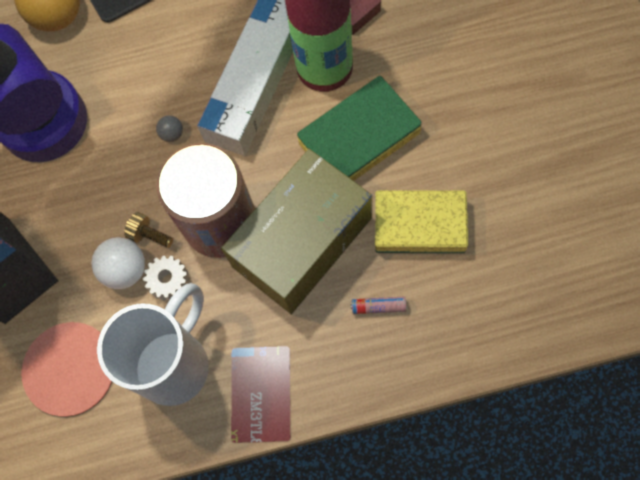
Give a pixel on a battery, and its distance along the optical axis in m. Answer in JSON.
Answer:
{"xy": [378, 305], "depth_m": 0.761}

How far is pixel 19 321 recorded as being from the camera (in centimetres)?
79.3

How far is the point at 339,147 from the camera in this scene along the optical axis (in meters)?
0.80

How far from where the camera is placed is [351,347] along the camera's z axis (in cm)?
76.5

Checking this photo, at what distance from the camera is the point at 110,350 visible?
0.69 m

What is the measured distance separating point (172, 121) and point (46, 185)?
14.5 centimetres

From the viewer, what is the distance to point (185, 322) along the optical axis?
0.75 meters

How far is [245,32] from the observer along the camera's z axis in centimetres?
83.0

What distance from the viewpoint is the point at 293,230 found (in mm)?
736

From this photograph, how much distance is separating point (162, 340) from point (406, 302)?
23.1 cm

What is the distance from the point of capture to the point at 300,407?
751mm

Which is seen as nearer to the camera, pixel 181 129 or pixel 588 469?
pixel 181 129

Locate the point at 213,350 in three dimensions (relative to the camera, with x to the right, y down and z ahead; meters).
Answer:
(-0.100, 0.103, 0.772)

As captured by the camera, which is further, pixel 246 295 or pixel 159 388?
pixel 246 295

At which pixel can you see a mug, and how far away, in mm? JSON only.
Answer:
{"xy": [154, 348], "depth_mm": 772}

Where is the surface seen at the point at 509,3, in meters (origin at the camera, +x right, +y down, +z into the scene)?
(0.199, -0.248, 0.867)

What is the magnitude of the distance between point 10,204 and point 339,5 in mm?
385

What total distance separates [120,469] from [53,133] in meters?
0.33
